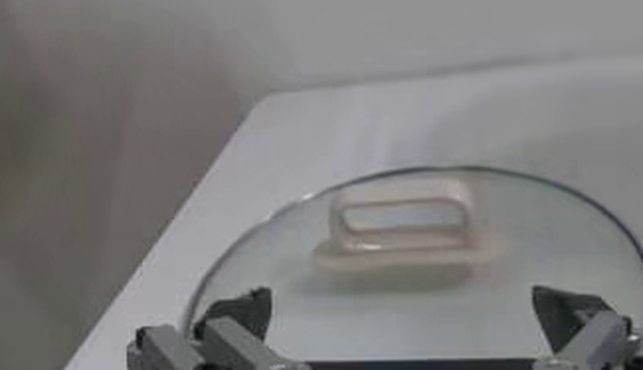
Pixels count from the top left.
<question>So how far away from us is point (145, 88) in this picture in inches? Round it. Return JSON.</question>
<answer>{"estimate_in": 33}</answer>
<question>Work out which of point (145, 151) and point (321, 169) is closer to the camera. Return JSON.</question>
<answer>{"estimate": "point (321, 169)"}</answer>
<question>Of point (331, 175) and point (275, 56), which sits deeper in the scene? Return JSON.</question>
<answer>{"estimate": "point (275, 56)"}</answer>
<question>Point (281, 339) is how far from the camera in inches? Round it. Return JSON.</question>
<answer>{"estimate_in": 16}</answer>
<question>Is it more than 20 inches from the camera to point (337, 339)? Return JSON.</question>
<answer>{"estimate": false}</answer>
